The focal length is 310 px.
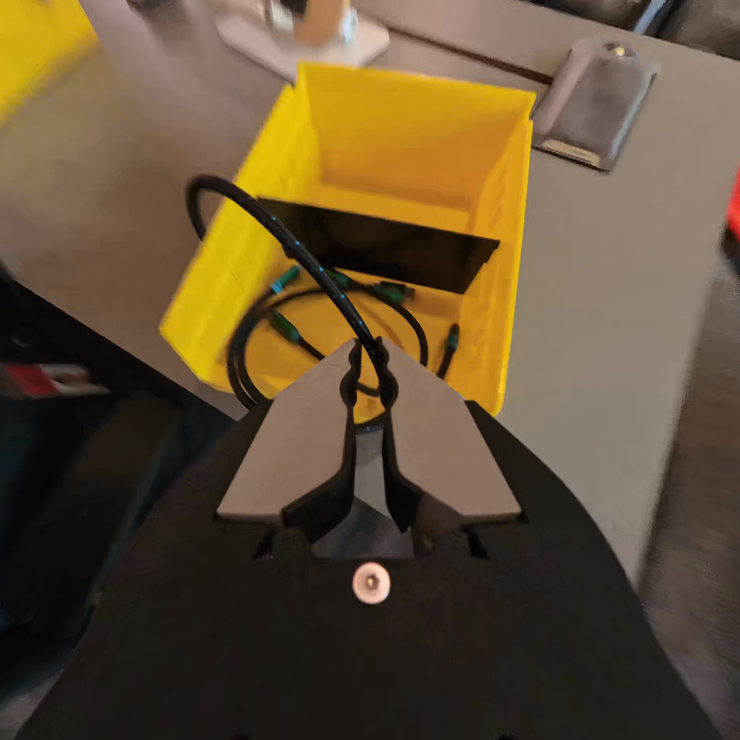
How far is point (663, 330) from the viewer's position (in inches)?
11.74

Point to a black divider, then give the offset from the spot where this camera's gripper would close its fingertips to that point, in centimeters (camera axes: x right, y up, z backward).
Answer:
(380, 248), offset (1.0, 9.7, -13.2)

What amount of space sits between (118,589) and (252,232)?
0.917 feet

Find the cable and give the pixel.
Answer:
(288, 244)

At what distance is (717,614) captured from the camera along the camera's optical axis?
0.825 m

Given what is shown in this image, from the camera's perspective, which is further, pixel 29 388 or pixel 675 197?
pixel 29 388

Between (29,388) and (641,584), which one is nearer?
(29,388)

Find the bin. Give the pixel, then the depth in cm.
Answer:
[400, 132], 31.2 cm

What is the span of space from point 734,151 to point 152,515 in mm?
647

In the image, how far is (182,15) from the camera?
48.7 centimetres

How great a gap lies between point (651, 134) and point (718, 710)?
129.1 cm

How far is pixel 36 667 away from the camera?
0.990 ft

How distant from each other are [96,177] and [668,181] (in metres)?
0.681

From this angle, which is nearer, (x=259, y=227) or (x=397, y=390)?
(x=397, y=390)

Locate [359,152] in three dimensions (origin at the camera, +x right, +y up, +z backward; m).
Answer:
(-0.012, 0.238, -0.341)

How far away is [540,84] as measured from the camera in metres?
0.424

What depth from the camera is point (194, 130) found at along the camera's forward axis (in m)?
0.404

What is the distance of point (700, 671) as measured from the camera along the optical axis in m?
0.786

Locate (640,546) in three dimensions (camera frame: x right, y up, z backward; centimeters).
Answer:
(20.6, -13.5, -23.6)

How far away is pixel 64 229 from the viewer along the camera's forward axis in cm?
35.3
